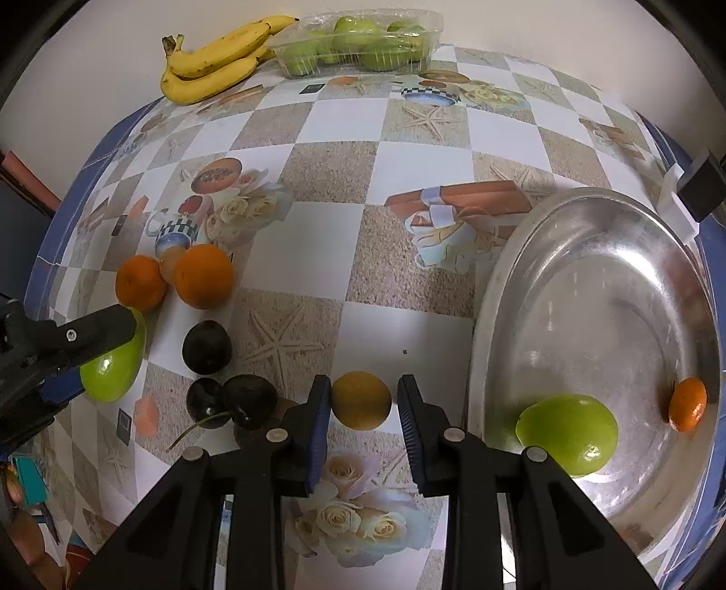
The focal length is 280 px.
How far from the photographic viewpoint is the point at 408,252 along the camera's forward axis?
0.145 metres

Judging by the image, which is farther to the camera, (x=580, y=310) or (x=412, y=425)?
(x=580, y=310)

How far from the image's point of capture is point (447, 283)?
0.452 ft

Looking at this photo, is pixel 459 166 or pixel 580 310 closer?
pixel 580 310

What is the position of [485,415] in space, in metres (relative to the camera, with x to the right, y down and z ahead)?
(0.045, 0.038, 0.090)

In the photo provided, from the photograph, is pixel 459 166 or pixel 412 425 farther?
pixel 459 166

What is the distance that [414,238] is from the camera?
14.7 centimetres

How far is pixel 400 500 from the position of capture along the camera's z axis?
111mm

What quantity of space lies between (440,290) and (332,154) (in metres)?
0.121

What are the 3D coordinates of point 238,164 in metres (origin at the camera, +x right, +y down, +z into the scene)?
(-0.099, -0.118, 0.185)

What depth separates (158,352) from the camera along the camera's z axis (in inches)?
5.86

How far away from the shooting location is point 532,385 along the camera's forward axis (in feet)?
0.377

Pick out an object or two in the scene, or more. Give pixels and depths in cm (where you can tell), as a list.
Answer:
- steel plate (590, 295): 12.3 cm
- small yellow fruit (360, 400): 11.0 cm
- small orange (687, 403)

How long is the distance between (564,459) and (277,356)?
5.72 inches

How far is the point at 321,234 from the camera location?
0.155 metres

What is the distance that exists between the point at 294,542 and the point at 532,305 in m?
0.177

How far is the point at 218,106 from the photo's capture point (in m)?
0.229

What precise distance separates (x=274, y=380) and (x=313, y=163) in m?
0.144
